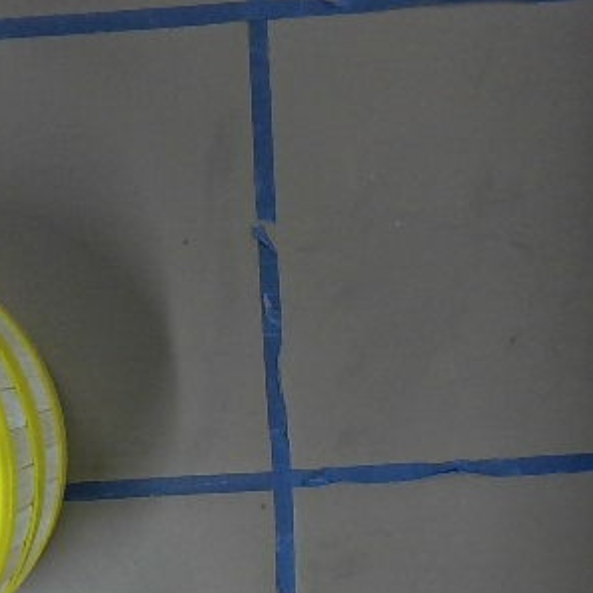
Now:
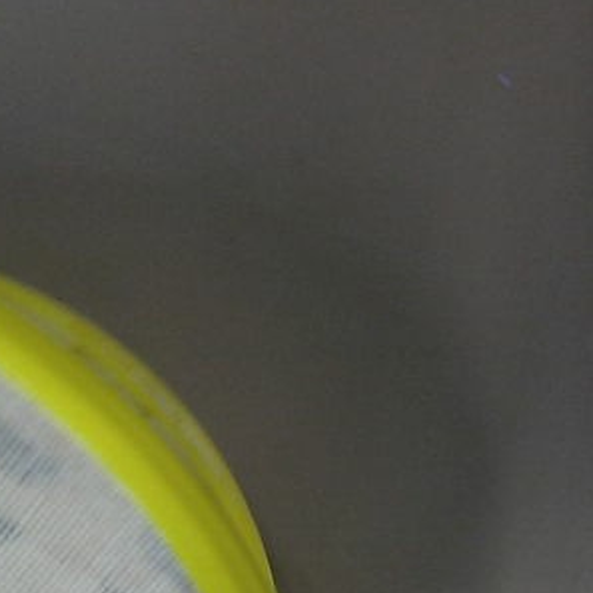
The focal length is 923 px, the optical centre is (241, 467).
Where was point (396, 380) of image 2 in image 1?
[70, 261]
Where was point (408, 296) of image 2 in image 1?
[70, 218]
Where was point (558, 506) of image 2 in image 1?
[162, 318]
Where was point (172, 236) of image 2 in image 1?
out of view
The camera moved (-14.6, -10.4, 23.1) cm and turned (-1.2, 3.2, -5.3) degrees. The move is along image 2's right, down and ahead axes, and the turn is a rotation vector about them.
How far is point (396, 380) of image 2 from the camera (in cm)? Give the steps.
Same point in image 1: (70, 261)
Lens distortion: small
With the camera's turn undone = (70, 261) rotated by (1.2, -3.2, 5.3) degrees = (36, 221)
Shift in x = 36 - 396 = -360 px
Pixels from centre = 36 - 241 = -205 px
Depth = (focal length × move right - pixels from centre × move ahead) / shift = (923 × (-14.6) - (-205) × 23.1) / (-360) = (-13475.8 - (-4735.5)) / (-360) = -8740.3 / (-360) = 24.3 cm
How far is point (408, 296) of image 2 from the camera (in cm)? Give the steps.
Same point in image 1: (70, 218)
Lens distortion: small
With the camera's turn undone = (70, 218) rotated by (1.2, -3.2, 5.3) degrees = (40, 177)
Shift in x = 40 - 408 = -368 px
Pixels from centre = 40 - 241 = -201 px
Depth = (focal length × move right - pixels from centre × move ahead) / shift = (923 × (-14.6) - (-201) × 23.1) / (-368) = (-13475.8 - (-4643.1)) / (-368) = -8832.7 / (-368) = 24.0 cm
